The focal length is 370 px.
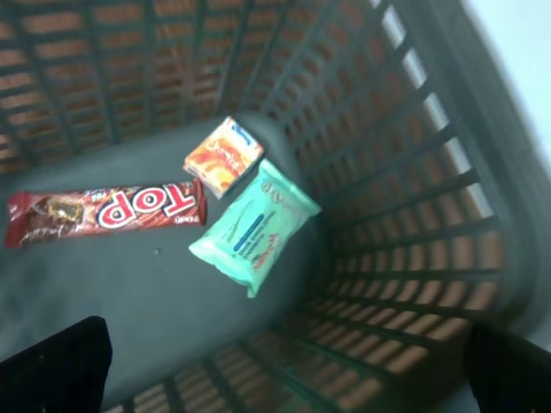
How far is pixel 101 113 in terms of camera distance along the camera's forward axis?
12.44 inches

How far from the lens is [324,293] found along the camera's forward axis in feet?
1.328

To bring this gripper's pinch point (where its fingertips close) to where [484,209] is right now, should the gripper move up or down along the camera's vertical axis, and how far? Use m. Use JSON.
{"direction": "up", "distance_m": 0.032}

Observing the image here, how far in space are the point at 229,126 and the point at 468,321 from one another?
29.5 cm

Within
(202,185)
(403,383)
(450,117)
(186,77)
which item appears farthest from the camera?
(202,185)

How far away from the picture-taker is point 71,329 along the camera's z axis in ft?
0.278

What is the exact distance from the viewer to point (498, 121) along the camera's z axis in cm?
23.5

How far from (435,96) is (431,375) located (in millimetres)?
183

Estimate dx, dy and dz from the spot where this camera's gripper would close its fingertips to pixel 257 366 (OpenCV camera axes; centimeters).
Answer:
(-1.5, 9.2, 19.8)

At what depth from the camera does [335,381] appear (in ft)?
0.756

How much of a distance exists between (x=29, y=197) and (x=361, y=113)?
0.311 metres

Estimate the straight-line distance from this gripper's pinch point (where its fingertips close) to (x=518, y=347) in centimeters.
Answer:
5.3

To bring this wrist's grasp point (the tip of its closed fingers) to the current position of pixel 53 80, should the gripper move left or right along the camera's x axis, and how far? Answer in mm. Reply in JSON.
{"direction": "left", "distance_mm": 153}

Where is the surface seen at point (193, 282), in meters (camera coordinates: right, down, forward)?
(-0.083, 0.077, 0.380)

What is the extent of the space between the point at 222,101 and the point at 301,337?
243 mm

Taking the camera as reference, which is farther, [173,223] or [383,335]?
[173,223]

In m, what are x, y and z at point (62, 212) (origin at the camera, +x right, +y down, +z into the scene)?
(-0.197, 0.006, 0.348)

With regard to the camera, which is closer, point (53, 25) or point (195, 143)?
point (53, 25)

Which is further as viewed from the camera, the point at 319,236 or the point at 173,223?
the point at 319,236

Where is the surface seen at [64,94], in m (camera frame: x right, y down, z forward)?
(-0.154, -0.082, 0.275)

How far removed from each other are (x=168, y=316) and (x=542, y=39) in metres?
0.512

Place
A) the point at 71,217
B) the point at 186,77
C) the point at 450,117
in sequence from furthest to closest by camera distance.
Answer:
the point at 71,217 → the point at 186,77 → the point at 450,117

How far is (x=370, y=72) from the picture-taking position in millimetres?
299

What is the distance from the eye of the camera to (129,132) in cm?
36.5

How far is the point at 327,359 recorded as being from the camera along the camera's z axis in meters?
0.260

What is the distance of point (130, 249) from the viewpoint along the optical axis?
1.214 feet

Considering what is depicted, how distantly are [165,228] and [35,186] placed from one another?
12.5 centimetres
